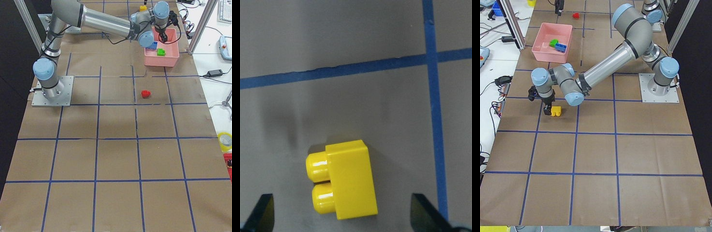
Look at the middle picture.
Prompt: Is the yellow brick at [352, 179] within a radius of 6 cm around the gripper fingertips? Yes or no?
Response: yes

